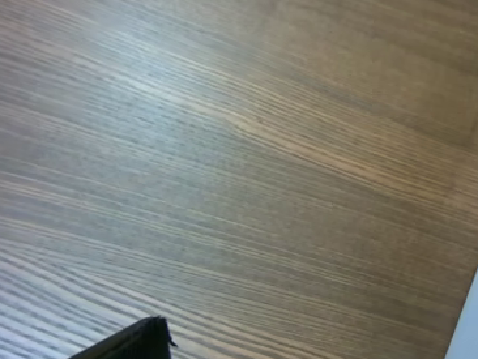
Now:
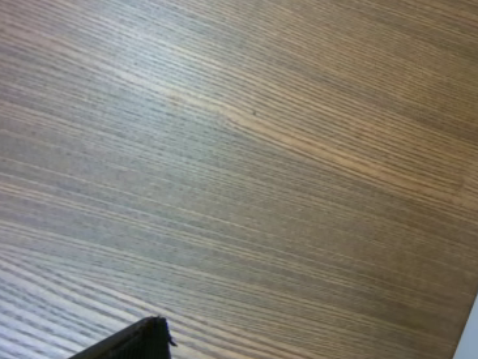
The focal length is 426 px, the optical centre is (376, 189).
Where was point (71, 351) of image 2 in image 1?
[81, 347]
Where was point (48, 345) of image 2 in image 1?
[62, 341]
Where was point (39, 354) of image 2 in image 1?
[53, 350]
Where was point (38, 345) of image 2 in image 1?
[52, 341]
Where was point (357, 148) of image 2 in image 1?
[355, 153]
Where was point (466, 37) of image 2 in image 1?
[456, 51]
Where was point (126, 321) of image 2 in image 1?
[135, 318]
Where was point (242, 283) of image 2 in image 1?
[247, 281]
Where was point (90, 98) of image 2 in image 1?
[106, 106]
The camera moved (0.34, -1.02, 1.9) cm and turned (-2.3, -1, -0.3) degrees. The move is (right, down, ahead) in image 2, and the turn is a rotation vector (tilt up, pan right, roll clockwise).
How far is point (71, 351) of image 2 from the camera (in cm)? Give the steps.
Match in image 1: (81, 347)
Lens distortion: small
Corrected for the turn = (81, 347) rotated by (2.3, 1, 0.3) degrees = (95, 325)
Parallax in y = 325 − 351 = -26 px
Pixels from centre = 325 − 189 = 136 px
Depth = (focal length × move down − pixels from centre × move ahead) / parallax = (426 × (-1.02) − 136 × 1.9) / (-26) = (-434.52 − 258.4) / (-26) = -692.92 / (-26) = 26.7 cm
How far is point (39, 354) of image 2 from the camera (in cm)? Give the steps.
Match in image 1: (53, 350)
Lens distortion: small
Corrected for the turn = (53, 350) rotated by (2.3, 1, 0.3) degrees = (68, 327)
Parallax in x = 68 − 39 = 29 px
Pixels from centre = 68 − 376 = -308 px
Depth = (focal length × move right − pixels from centre × move ahead) / parallax = (426 × 0.34 − (-308) × 1.9) / 29 = (144.84 − (-585.2)) / 29 = 730.04 / 29 = 25.2 cm
